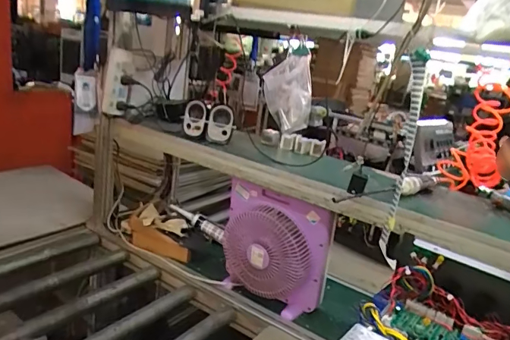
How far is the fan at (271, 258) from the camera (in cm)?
119.4
